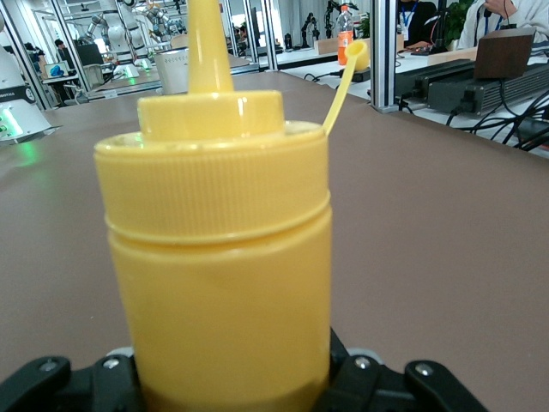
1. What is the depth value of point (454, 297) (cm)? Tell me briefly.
Roughly 24.3 cm from the viewpoint.
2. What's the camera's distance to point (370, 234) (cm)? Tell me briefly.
Its depth is about 32.8 cm.
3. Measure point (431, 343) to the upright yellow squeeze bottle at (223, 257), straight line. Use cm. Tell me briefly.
Estimated: 19.0 cm.
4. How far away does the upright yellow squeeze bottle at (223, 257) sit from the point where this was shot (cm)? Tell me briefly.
I'd say 7.9 cm.
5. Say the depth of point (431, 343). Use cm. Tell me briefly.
I'd say 21.2 cm.
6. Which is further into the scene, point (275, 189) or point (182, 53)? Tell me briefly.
The farther one is point (182, 53).
